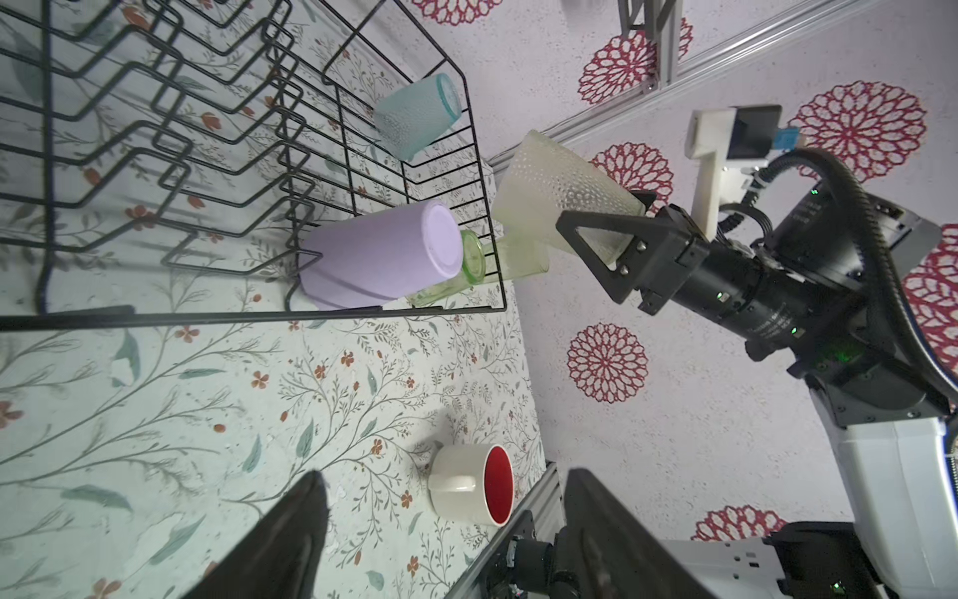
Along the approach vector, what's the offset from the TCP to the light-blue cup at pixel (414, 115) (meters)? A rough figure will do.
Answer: approx. 0.41 meters
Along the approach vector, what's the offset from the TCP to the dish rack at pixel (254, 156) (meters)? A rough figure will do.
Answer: approx. 0.26 meters
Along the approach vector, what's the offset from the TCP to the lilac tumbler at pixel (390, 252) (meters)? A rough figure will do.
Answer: approx. 0.18 meters
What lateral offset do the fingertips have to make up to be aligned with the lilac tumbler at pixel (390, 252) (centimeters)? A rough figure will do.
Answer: left: 4 centimeters
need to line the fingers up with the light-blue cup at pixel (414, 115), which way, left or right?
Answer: left
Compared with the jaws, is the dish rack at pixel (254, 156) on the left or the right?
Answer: left
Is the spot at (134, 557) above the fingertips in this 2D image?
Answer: no
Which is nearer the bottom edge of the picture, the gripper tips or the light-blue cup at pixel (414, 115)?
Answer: the gripper tips
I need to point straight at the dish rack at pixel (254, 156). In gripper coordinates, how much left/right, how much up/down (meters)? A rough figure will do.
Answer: left: 0.17 meters / up: 0.06 meters
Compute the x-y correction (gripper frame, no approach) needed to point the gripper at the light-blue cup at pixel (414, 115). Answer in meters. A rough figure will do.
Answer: left: 0.04 meters / up: 0.09 meters
